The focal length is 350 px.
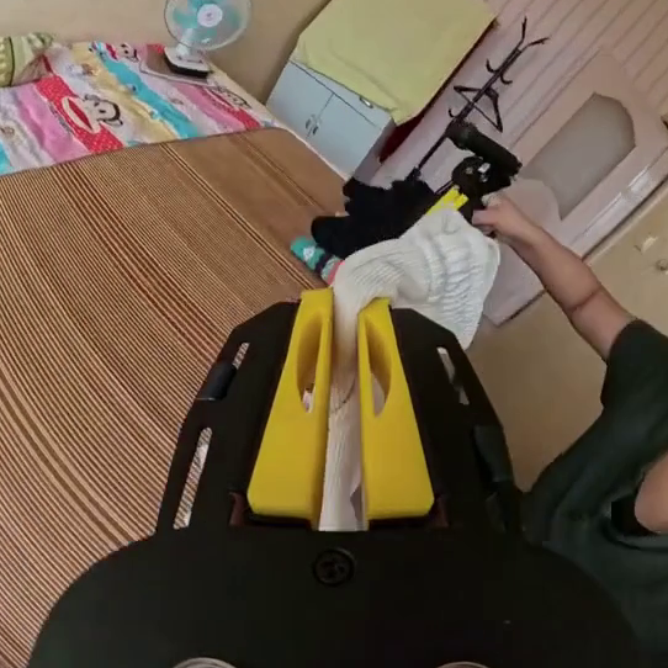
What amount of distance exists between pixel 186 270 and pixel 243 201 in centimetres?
33.2

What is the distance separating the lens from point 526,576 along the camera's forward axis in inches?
1.82

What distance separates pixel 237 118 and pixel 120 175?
0.630 metres

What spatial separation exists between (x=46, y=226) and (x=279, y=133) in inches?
38.86

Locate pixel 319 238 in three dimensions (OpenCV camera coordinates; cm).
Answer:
(-4.1, -26.5, 94.9)

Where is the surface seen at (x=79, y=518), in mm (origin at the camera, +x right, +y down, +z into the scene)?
(-360, 269, 384)

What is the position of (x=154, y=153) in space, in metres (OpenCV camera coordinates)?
(-0.518, -0.497, 0.832)

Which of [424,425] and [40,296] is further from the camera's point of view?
[40,296]

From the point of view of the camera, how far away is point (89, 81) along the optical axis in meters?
0.796

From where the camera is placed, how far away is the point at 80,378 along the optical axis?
1.585 ft

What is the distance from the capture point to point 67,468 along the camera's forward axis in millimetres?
408

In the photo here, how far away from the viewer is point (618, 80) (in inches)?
56.95

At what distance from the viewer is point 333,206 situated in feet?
3.789

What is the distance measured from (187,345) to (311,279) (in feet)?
1.309

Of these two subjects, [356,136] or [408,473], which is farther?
[356,136]

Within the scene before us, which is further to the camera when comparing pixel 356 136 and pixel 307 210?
pixel 356 136

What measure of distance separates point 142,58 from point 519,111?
2.281 meters

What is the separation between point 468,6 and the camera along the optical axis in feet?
4.681

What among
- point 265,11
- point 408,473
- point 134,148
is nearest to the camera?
point 408,473

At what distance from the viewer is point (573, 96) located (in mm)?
1649

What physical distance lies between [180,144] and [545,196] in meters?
2.370

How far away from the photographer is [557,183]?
201.4 cm

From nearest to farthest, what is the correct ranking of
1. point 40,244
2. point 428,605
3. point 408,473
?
1. point 428,605
2. point 408,473
3. point 40,244
